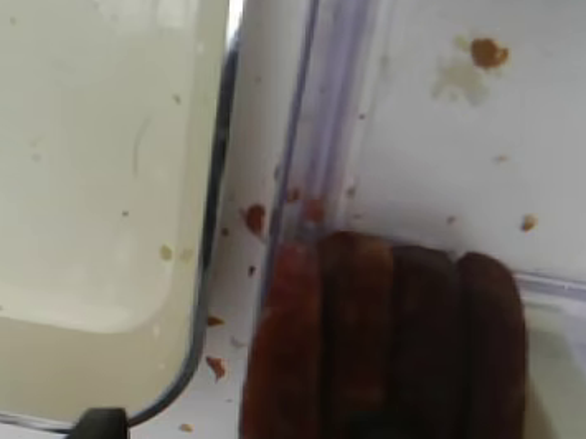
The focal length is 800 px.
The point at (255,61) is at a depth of 16 centimetres.
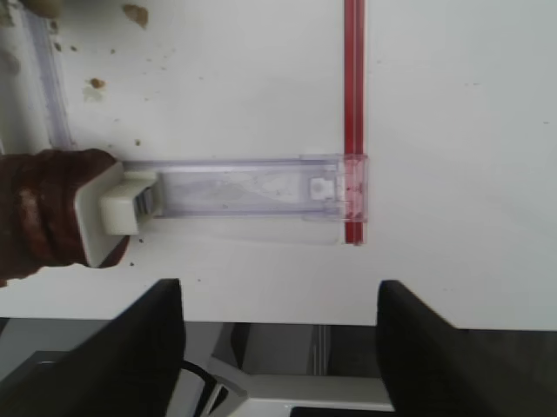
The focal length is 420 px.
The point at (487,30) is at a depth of 21 centimetres.
